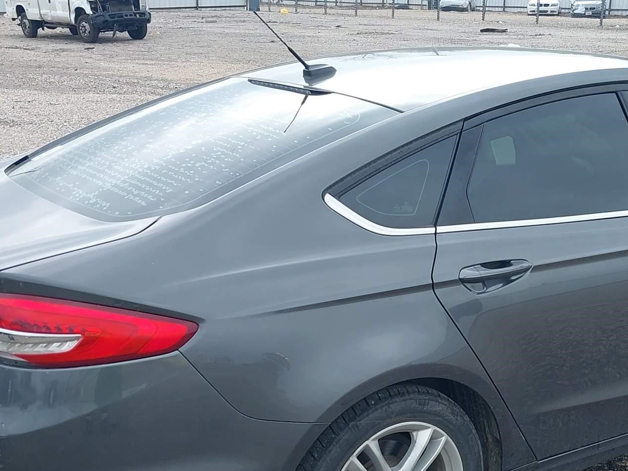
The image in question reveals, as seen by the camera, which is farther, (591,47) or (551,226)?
(591,47)

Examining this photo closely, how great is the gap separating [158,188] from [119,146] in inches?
21.7

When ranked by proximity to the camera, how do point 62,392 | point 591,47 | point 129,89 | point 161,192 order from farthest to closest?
point 591,47 → point 129,89 → point 161,192 → point 62,392

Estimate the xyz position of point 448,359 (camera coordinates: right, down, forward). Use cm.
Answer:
(40, 36, 284)

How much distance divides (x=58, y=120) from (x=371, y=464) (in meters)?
11.7

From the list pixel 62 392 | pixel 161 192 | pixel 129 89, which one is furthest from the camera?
pixel 129 89

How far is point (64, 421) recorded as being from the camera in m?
2.47

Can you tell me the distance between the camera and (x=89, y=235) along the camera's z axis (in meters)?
2.73

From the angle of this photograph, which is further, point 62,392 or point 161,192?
point 161,192

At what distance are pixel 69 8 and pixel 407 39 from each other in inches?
391

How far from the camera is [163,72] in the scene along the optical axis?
68.7 ft

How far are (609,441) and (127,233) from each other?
1.82 metres

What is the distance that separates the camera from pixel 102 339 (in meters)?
2.48

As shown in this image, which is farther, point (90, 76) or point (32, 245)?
point (90, 76)

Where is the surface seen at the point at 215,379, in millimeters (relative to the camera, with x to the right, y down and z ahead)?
(-251, 371, 2532)

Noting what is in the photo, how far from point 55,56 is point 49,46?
378 cm

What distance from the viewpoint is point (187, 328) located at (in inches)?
99.5

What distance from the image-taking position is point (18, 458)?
2.50m

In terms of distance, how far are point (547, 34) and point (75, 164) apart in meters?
30.5

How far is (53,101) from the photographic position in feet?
52.6

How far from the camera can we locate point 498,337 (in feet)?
9.70

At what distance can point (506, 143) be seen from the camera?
3209 mm

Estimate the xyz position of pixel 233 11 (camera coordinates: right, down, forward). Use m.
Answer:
(-3.82, -10.85, 49.91)
